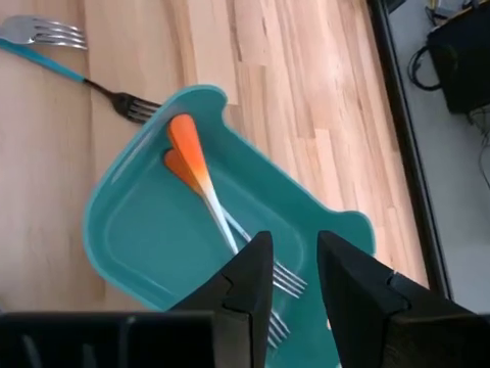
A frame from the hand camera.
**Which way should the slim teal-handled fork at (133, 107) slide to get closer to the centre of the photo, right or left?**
Right

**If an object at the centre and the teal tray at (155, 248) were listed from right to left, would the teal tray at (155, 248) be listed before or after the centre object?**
After

